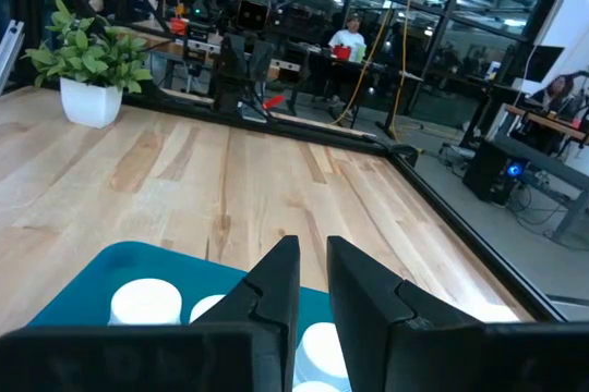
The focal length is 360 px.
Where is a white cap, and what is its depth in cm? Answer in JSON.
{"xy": [147, 299], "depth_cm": 18.2}
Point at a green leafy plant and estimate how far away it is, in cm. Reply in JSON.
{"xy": [98, 59], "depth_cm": 48.0}
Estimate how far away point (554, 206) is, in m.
3.022
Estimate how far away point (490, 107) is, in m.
3.718
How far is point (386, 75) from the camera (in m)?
3.954
